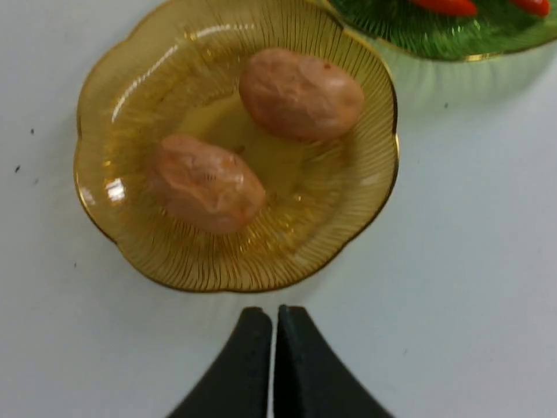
Give the depth of pixel (x=296, y=330) relative to the camera. I need it in millimeters. -> 102 millimeters.
What's the camera's distance to pixel (x=482, y=31), in millimeters? -> 389 millimeters.
What depth would a depth sensor at the camera report for pixel (x=34, y=235), in millimeters? -> 421 millimeters.
How far off is pixel (x=411, y=307) from whoever took this picture, in millimeters? -> 384 millimeters.
How far back from the lens is pixel (x=480, y=110), in millimeters? -> 402 millimeters.
What's the distance from my viewpoint to pixel (x=44, y=328), in millimeters? -> 408 millimeters.
How far away does pixel (x=453, y=302) sit from the point where this was shot, in millimeters? -> 382 millimeters.
